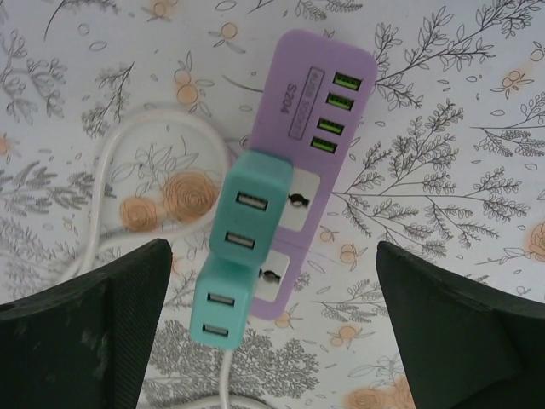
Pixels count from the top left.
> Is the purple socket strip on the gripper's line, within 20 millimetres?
Nope
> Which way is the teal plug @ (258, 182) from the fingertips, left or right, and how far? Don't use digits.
Six millimetres to the left
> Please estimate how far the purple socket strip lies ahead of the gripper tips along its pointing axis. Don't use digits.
Sixty-four millimetres
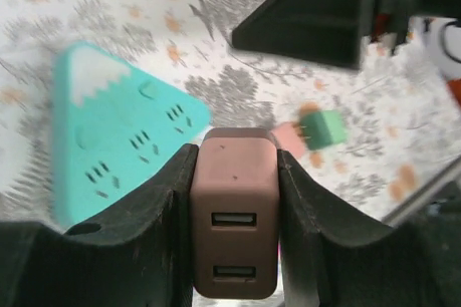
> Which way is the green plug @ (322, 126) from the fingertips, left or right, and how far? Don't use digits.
Ninety-eight millimetres to the right
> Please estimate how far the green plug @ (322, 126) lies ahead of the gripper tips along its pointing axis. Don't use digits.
One hundred eighty-eight millimetres
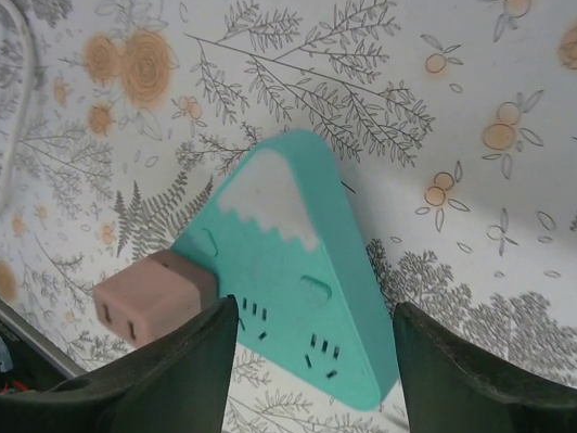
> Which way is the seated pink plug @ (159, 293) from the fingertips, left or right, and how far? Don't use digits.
Seventy-two millimetres to the left
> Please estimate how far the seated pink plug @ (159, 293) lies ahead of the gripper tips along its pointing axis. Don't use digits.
Thirty millimetres
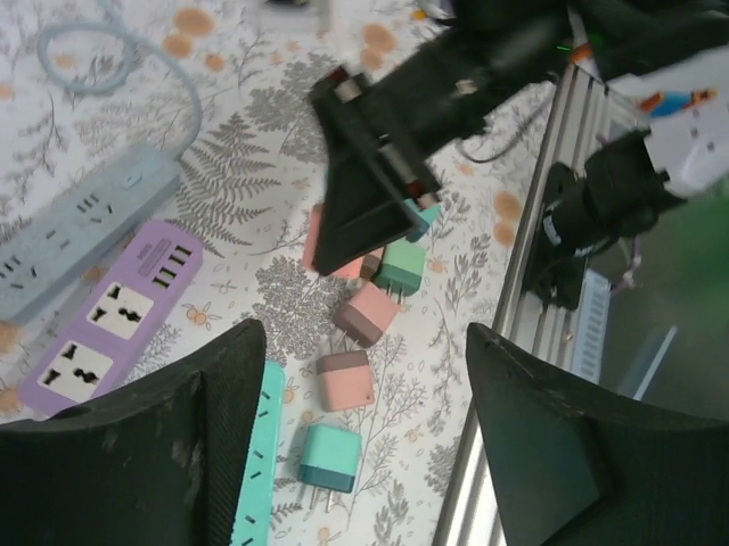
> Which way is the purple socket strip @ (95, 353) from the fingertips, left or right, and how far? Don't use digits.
One hundred eighty-seven millimetres to the left
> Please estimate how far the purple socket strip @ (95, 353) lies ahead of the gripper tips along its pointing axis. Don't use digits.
Seventy-two millimetres
